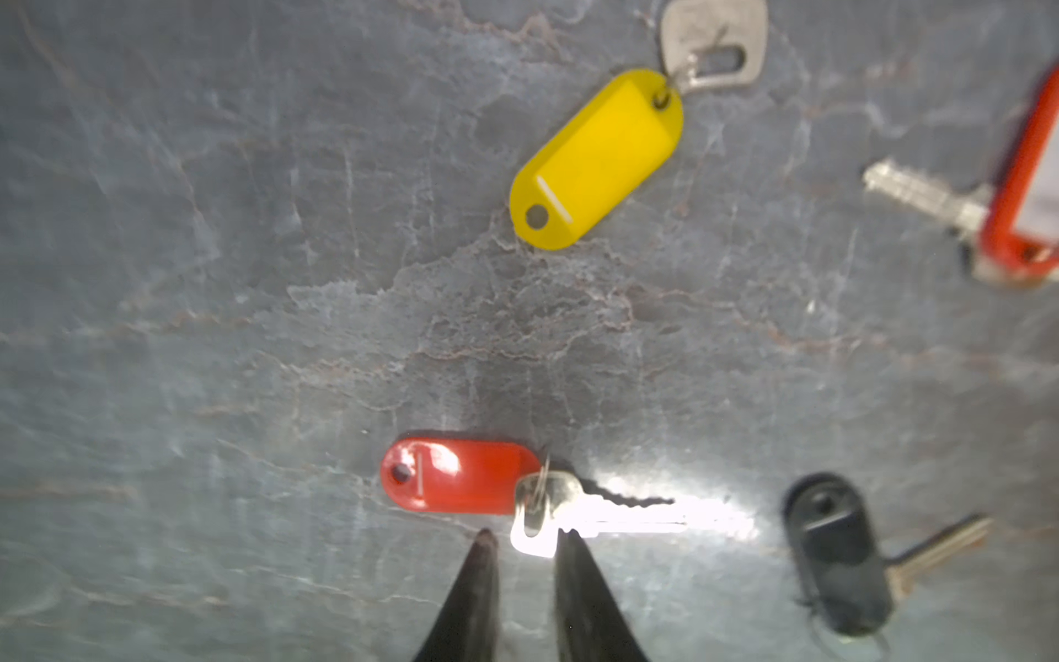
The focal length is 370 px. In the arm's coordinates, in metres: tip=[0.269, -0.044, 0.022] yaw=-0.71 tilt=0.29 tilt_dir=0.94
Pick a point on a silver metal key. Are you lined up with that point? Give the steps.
Silver metal key: pixel (568, 508)
Going straight down, the gripper lands at: (527, 503)
Gap right in the image: about 0.012 m
Gap up in the image: about -0.002 m
Image right, in the arm's axes = (cos(yaw), sin(yaw)) = (cos(-0.71), sin(-0.71)) = (0.758, -0.652)
Image up, in the arm's axes = (-sin(yaw), cos(yaw)) = (0.652, 0.758)
Move = gap right * image right + gap up * image up = 0.012 * (0.758, -0.652) + (-0.002) * (0.652, 0.758) = (0.008, -0.009) m
Target = tip + move = (0.269, -0.044) + (0.008, -0.009) = (0.277, -0.053) m
Length of the move = sqrt(0.008^2 + (-0.009)^2) = 0.012 m
Lined up (within 0.02 m)? 0.012 < 0.02, so yes
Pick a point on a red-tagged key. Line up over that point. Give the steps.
Red-tagged key: pixel (439, 474)
Going straight down, the gripper lands at: (527, 503)
Gap right in the image: about -0.027 m
Gap up in the image: about 0.008 m
Image right, in the arm's axes = (cos(yaw), sin(yaw)) = (cos(-0.71), sin(-0.71)) = (0.758, -0.652)
Image up, in the arm's axes = (-sin(yaw), cos(yaw)) = (0.652, 0.758)
Move = gap right * image right + gap up * image up = -0.027 * (0.758, -0.652) + 0.008 * (0.652, 0.758) = (-0.015, 0.024) m
Target = tip + move = (0.269, -0.044) + (-0.015, 0.024) = (0.254, -0.020) m
Length of the move = sqrt((-0.015)^2 + 0.024^2) = 0.028 m
Lined up before the move (within 0.02 m)? 0.028 >= 0.02, so no
